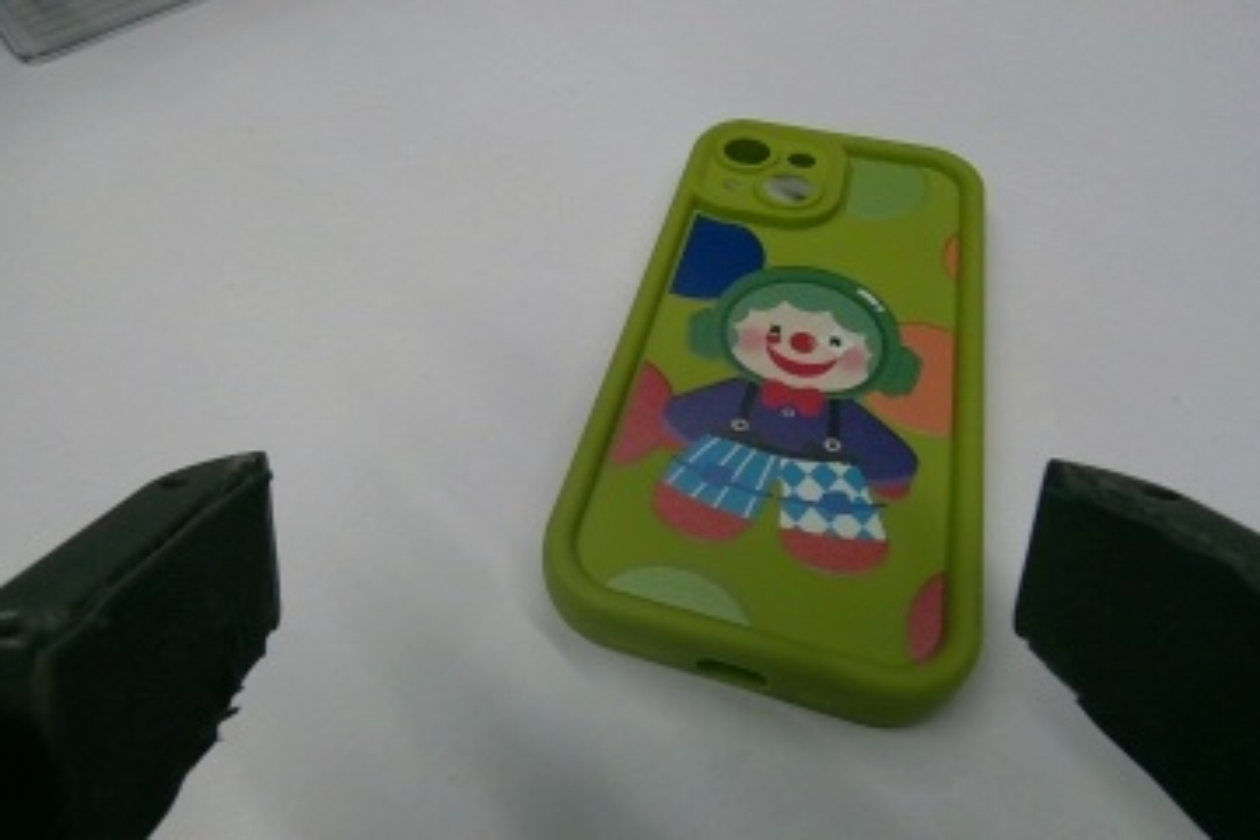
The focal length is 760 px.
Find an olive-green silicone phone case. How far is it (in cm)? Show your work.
Position in the image: (764, 540)
Opposite edges: (616, 351), (981, 461)
Apparent size = sqrt((981 - 616)^2 + (461 - 351)^2) = 381 px
Actual size: about 7.5 cm
Depth = focal length * actual size / apparent size = 760 * 7.5 / 381 = 15.0 cm
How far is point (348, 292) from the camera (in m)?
0.197
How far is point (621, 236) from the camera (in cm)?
20.4
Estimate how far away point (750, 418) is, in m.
0.154
